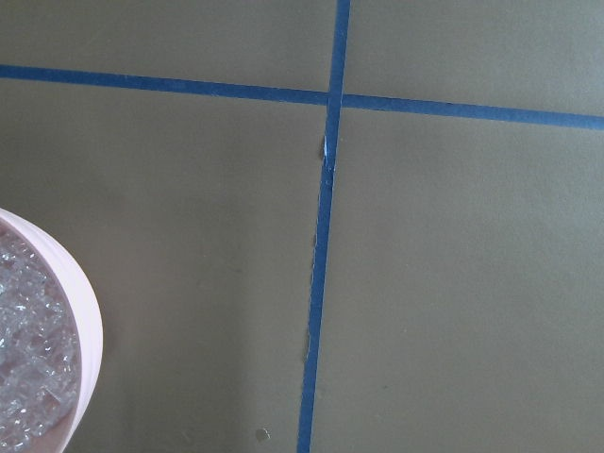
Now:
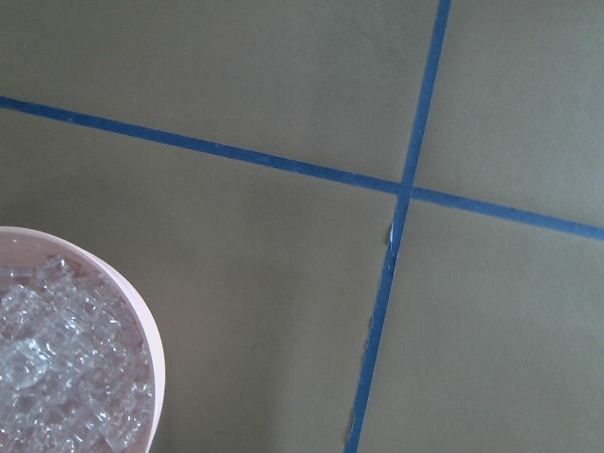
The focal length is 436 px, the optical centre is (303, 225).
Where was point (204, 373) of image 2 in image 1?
[151, 317]
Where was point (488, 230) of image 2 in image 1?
[425, 130]
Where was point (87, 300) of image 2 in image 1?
[5, 257]
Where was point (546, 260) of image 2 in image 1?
[489, 152]
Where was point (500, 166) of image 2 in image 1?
[431, 59]
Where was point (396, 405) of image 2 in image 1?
[351, 320]
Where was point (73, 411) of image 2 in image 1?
[12, 370]
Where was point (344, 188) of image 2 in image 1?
[270, 105]
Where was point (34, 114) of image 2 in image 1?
out of view
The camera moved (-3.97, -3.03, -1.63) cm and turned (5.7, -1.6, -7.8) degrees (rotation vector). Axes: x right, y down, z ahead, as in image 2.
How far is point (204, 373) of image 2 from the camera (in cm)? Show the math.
In image 1: (151, 317)
Lens distortion: small
Without the rotation = (151, 317) rotated by (-5.7, 1.6, 7.8) degrees = (147, 341)
Disparity in x = 147 - 204 = -57 px
Pixels from centre = 147 - 303 = -156 px
Depth = (focal length · move right - pixels from centre · move ahead) / disparity = (436 · (-3.97) - (-156) · (-1.63)) / (-57) = (-1730.92 - 254.28) / (-57) = -1985.2 / (-57) = 34.8 cm
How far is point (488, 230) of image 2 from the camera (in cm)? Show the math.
In image 1: (425, 130)
Lens distortion: small
Without the rotation = (425, 130) rotated by (-5.7, 1.6, 7.8) degrees = (445, 192)
Disparity in x = 445 - 488 = -43 px
Pixels from centre = 445 - 303 = 142 px
Depth = (focal length · move right - pixels from centre · move ahead) / disparity = (436 · (-3.97) - 142 · (-1.63)) / (-43) = (-1730.92 - (-231.46)) / (-43) = -1499.46 / (-43) = 34.9 cm
